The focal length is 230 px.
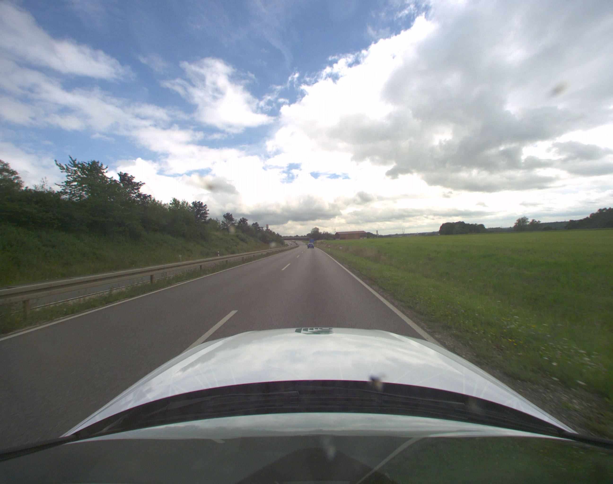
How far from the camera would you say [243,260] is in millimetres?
20481

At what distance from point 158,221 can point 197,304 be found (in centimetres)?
3749

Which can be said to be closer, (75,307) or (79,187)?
(75,307)

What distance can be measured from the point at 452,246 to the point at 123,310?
20280mm

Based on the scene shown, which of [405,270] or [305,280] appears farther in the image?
[405,270]

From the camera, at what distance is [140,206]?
110 ft

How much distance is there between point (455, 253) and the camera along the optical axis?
1288 centimetres

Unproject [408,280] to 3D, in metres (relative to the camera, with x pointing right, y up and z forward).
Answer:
(3.98, -1.62, 9.36)

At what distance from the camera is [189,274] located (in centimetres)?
1194

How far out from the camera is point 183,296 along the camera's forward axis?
6876 mm

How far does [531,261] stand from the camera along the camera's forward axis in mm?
8334

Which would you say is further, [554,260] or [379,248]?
[379,248]

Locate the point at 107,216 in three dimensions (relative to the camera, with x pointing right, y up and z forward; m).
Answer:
(-23.23, 2.70, 26.28)

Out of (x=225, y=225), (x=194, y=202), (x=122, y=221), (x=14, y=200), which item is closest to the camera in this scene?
(x=14, y=200)

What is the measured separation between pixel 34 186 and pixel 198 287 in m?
31.8

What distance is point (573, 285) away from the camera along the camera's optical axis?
19.7ft

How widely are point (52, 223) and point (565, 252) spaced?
36457mm

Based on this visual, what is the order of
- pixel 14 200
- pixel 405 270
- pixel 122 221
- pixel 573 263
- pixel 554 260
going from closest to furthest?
1. pixel 573 263
2. pixel 554 260
3. pixel 405 270
4. pixel 14 200
5. pixel 122 221

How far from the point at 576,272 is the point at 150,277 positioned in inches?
592

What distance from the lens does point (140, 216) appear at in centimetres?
3411

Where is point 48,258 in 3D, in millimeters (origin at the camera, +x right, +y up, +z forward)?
(-21243, -1422, 18574)

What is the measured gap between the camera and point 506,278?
7.79m

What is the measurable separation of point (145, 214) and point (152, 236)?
3.38 metres
